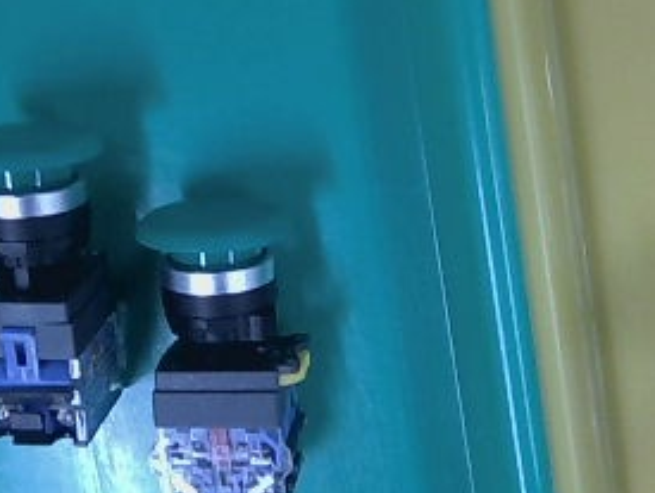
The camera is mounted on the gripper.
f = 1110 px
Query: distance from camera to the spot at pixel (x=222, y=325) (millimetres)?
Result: approximately 270mm
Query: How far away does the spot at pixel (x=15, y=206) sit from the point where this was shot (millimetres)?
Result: approximately 258mm
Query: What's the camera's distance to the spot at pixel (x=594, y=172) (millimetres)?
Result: approximately 285mm
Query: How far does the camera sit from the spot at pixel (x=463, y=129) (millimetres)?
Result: approximately 258mm
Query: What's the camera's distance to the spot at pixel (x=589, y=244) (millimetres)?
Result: approximately 289mm
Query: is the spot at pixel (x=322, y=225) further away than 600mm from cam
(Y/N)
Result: N
